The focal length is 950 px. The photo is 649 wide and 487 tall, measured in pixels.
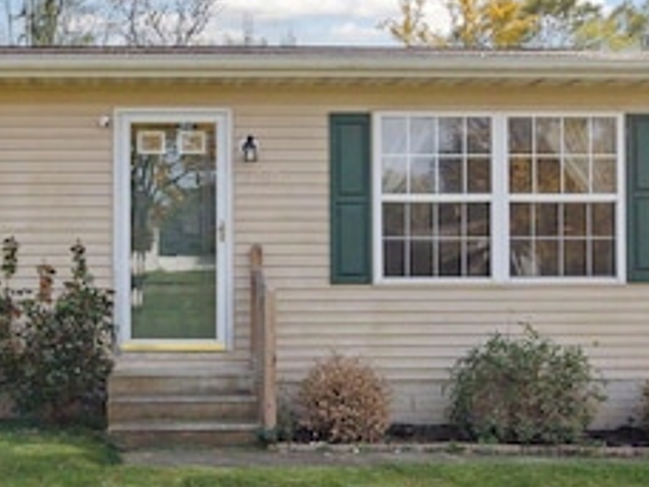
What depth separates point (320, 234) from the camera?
26.1ft

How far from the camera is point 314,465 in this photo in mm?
6235

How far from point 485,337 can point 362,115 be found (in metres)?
2.07

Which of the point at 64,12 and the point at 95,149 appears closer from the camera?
the point at 95,149

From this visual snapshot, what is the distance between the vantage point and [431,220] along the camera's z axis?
817cm

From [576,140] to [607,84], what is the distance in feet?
1.63

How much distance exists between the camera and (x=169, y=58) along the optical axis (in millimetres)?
7365

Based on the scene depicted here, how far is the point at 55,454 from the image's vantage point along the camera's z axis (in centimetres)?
602

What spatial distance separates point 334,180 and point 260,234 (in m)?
0.75

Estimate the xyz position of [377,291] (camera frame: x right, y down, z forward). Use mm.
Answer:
(391, 401, 8009)

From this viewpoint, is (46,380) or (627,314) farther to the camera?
(627,314)

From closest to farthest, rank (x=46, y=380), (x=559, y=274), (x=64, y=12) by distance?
1. (x=46, y=380)
2. (x=559, y=274)
3. (x=64, y=12)

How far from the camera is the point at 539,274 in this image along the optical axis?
834 cm

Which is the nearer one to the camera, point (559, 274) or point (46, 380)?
point (46, 380)

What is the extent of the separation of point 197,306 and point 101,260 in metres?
0.90

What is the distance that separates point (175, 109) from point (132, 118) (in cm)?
36

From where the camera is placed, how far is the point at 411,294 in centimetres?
806

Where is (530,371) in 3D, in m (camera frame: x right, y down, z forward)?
(1.50, 0.97, 7.58)

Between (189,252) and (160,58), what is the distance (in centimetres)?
160

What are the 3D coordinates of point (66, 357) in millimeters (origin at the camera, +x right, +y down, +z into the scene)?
(-2002, 886, 7131)

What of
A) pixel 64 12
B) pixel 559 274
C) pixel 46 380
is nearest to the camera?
pixel 46 380

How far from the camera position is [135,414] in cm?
690

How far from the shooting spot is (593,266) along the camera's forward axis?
8.43 m
